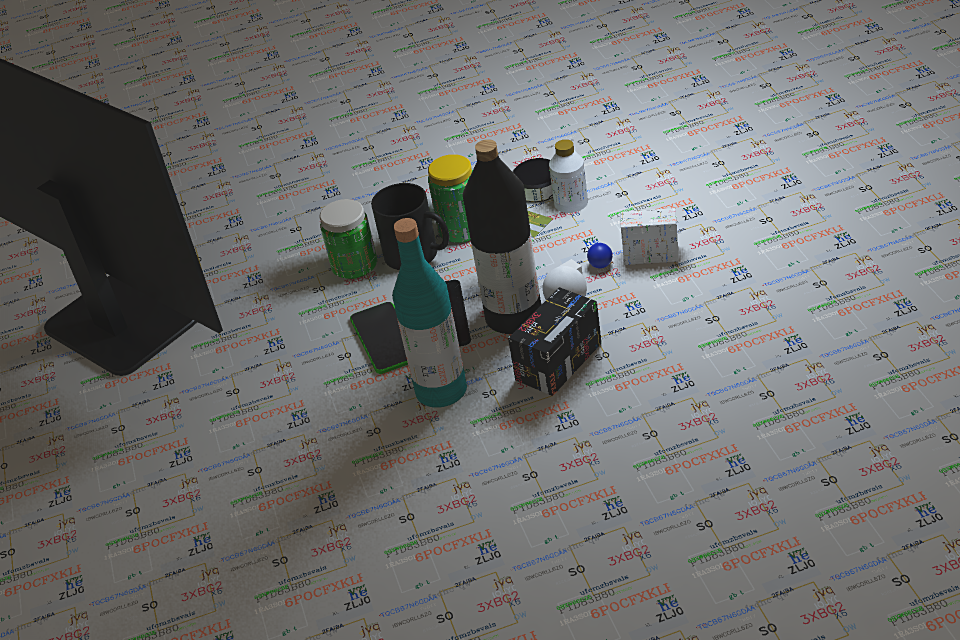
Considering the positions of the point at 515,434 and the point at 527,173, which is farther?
the point at 527,173

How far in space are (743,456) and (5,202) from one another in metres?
1.238

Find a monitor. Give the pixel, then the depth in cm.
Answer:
(100, 220), 205.2 cm

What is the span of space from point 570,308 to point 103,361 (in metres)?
0.736

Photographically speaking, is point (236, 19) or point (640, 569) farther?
point (236, 19)

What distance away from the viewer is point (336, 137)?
8.450 ft

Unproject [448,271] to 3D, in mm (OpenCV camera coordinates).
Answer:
(-50, -77, 2238)

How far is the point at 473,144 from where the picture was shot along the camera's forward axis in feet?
8.191

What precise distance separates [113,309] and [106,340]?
0.180 feet

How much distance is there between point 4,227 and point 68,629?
95.7cm

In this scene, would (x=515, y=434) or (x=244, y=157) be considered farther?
(x=244, y=157)

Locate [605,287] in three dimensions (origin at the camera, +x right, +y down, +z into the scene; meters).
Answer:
(0.192, -0.050, 2.156)

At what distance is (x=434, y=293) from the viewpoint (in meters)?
1.889

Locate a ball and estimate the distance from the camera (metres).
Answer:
(599,255), 2.164 metres

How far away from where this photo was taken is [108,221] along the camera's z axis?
203.5 centimetres

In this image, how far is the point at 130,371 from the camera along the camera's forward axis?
2155 mm

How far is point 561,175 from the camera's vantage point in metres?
2.261

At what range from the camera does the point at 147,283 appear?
2.076 meters

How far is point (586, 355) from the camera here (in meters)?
2.036
